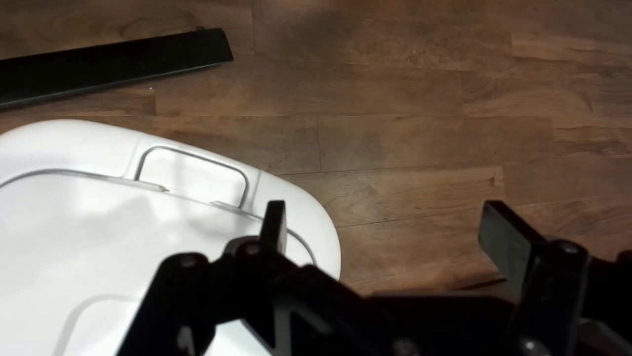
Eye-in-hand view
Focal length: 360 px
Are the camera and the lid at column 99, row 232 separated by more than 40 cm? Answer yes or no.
No.
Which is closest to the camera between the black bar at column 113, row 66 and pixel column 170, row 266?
Pixel column 170, row 266.
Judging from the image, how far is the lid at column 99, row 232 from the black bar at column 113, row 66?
58.9 cm.
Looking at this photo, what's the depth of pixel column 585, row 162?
134.4 cm.
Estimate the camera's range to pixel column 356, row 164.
100.3 cm.
